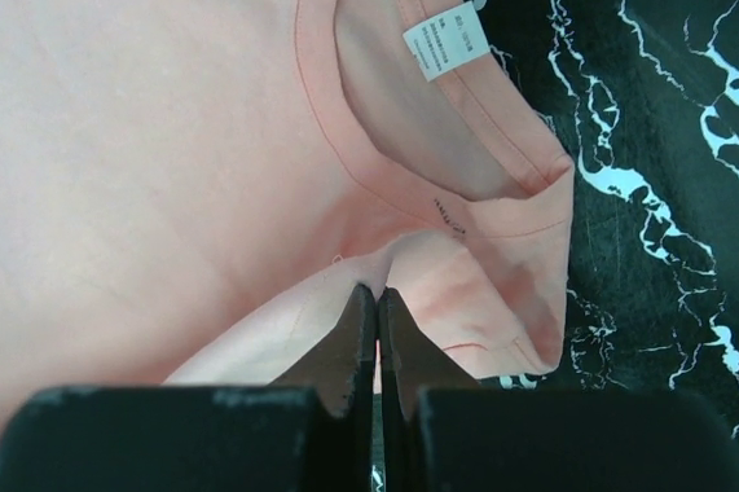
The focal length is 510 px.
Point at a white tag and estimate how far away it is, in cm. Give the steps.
Position in the image: (448, 40)
Edges: (415, 56), (480, 24)
Size in pixels = √((480 − 415)² + (56 − 24)²) = 72 px
Physical size ≈ 3.2 cm
Distance = focal length × physical size / size in pixels = 510 × 3.2 / 72 = 22.7 cm
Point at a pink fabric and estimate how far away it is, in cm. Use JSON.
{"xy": [212, 143], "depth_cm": 28.1}
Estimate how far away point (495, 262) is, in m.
0.26
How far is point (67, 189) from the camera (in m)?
0.31
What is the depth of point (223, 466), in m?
0.03
